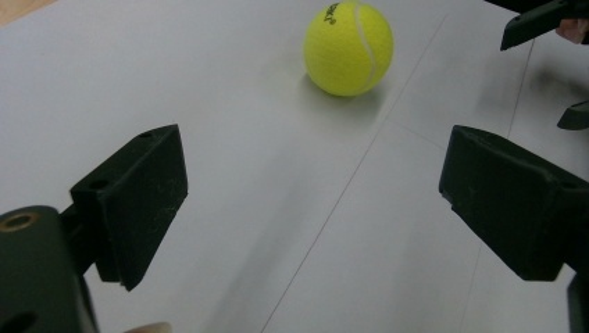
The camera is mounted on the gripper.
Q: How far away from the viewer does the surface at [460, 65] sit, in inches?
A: 11.4
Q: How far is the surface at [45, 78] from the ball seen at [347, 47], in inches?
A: 8.7
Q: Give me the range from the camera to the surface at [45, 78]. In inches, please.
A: 8.6
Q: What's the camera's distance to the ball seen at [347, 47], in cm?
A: 19.6
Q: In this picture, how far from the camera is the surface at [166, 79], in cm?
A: 23.2
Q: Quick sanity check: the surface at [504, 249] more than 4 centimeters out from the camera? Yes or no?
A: yes
